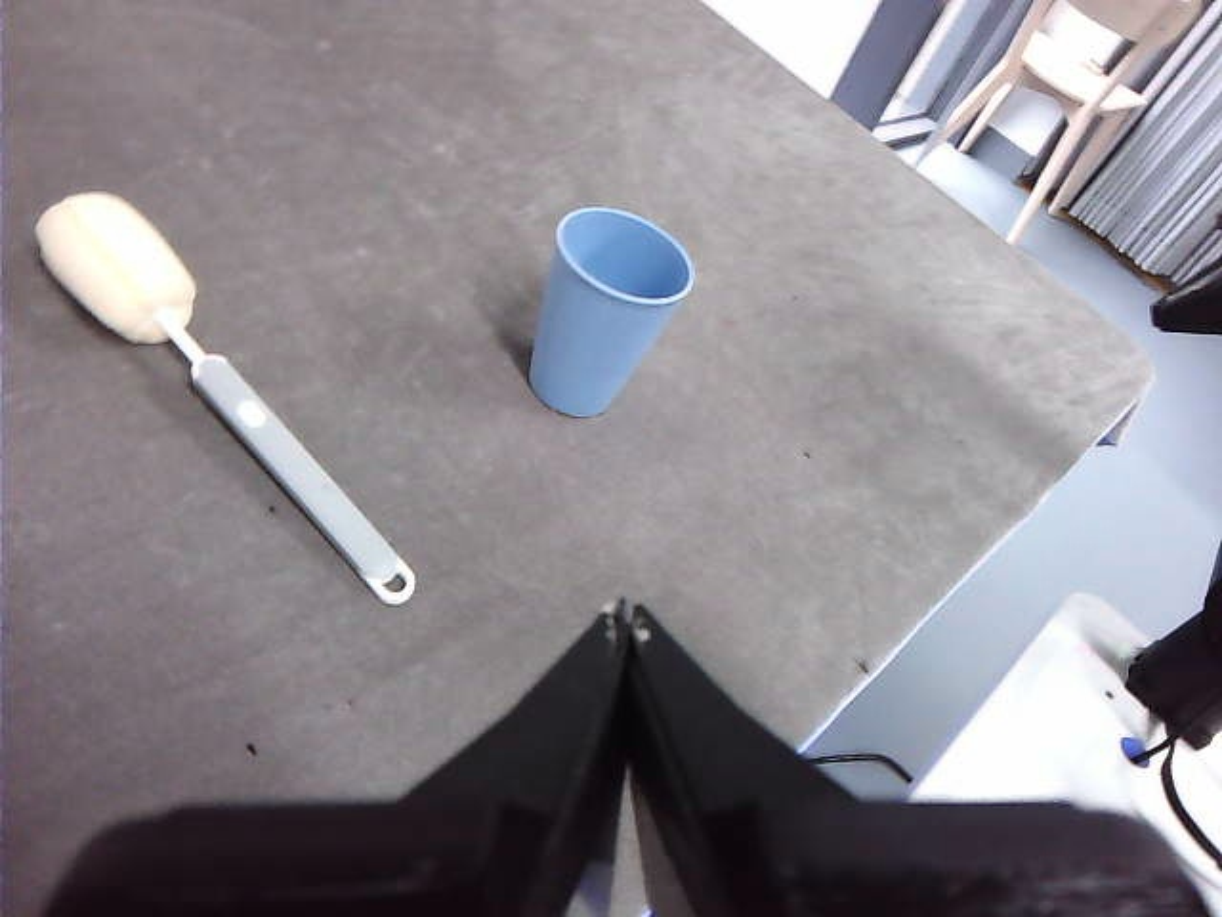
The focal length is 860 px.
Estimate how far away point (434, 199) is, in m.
0.650
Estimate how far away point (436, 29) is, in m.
0.820
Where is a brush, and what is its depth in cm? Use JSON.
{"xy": [230, 392], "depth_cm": 44.2}
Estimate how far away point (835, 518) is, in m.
0.571
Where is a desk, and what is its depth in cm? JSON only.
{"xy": [841, 440], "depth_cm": 62.8}
